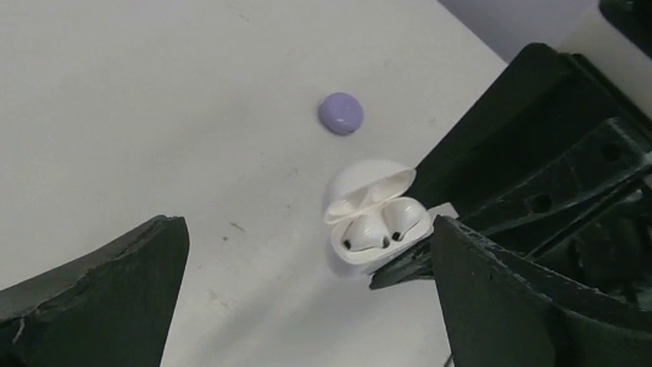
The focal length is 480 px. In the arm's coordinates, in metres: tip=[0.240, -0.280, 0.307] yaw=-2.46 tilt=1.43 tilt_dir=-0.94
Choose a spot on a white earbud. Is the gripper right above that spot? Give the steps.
White earbud: at (366, 233)
Spot straight below the gripper: (183, 365)
Error right in the picture ~ 0.037 m
Error up in the picture ~ 0.016 m
Picture right, in the arm's axes = (cos(yaw), sin(yaw)) = (cos(-2.46), sin(-2.46)) = (-0.777, -0.630)
Picture up, in the arm's axes = (-sin(yaw), cos(yaw)) = (0.630, -0.777)
Move = error right * picture right + error up * picture up = 0.037 * (-0.777, -0.630) + 0.016 * (0.630, -0.777) = (-0.019, -0.036) m
Goal = tip + move = (0.240, -0.280) + (-0.019, -0.036) = (0.221, -0.316) m
Length of the move = sqrt((-0.019)**2 + (-0.036)**2) = 0.041 m
Lined up (within 0.02 m)? 0.041 >= 0.02, so no
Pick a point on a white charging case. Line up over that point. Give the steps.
White charging case: at (368, 184)
Spot straight below the gripper: (183, 365)
Error right in the picture ~ 0.034 m
Error up in the picture ~ 0.033 m
Picture right, in the arm's axes = (cos(yaw), sin(yaw)) = (cos(-2.46), sin(-2.46)) = (-0.777, -0.630)
Picture up, in the arm's axes = (-sin(yaw), cos(yaw)) = (0.630, -0.777)
Move = error right * picture right + error up * picture up = 0.034 * (-0.777, -0.630) + 0.033 * (0.630, -0.777) = (-0.006, -0.047) m
Goal = tip + move = (0.240, -0.280) + (-0.006, -0.047) = (0.234, -0.327) m
Length of the move = sqrt((-0.006)**2 + (-0.047)**2) = 0.047 m
Lined up before the move (within 0.02 m)? 0.047 >= 0.02, so no
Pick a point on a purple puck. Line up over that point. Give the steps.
Purple puck: at (341, 114)
Spot straight below the gripper: (183, 365)
Error right in the picture ~ 0.130 m
Error up in the picture ~ 0.264 m
Picture right, in the arm's axes = (cos(yaw), sin(yaw)) = (cos(-2.46), sin(-2.46)) = (-0.777, -0.630)
Picture up, in the arm's axes = (-sin(yaw), cos(yaw)) = (0.630, -0.777)
Move = error right * picture right + error up * picture up = 0.130 * (-0.777, -0.630) + 0.264 * (0.630, -0.777) = (0.065, -0.287) m
Goal = tip + move = (0.240, -0.280) + (0.065, -0.287) = (0.305, -0.567) m
Length of the move = sqrt(0.065**2 + (-0.287)**2) = 0.294 m
Lined up before the move (within 0.02 m)? 0.294 >= 0.02, so no
